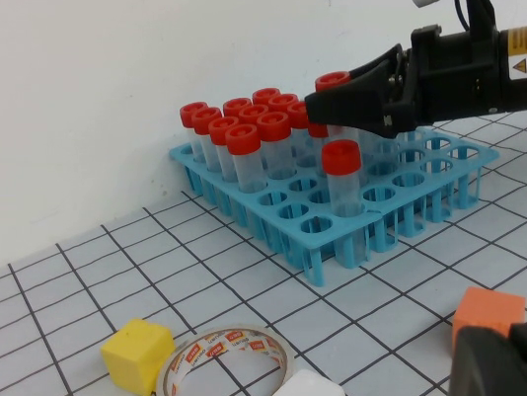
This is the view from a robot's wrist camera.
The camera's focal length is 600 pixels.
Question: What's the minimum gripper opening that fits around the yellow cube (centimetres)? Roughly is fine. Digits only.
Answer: 4

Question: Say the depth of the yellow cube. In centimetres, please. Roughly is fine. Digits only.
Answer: 40

